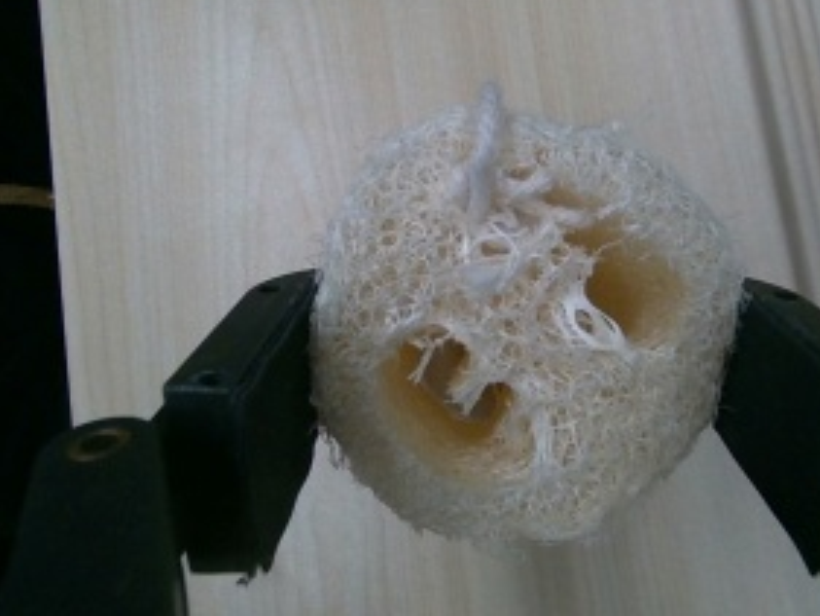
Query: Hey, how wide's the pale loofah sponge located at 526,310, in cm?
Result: about 4.8cm
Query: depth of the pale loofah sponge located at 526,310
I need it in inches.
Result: about 2.8in
